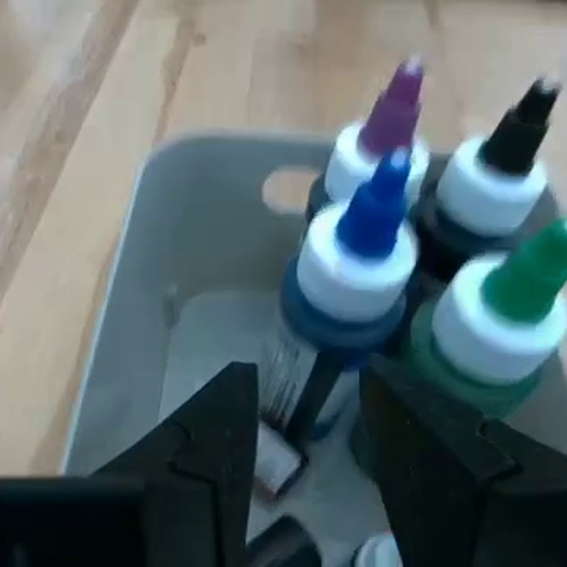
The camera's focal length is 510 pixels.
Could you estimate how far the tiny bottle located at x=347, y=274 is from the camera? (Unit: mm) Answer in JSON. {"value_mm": 116}
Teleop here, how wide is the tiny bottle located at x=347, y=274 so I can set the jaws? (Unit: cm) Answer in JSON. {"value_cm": 3.1}
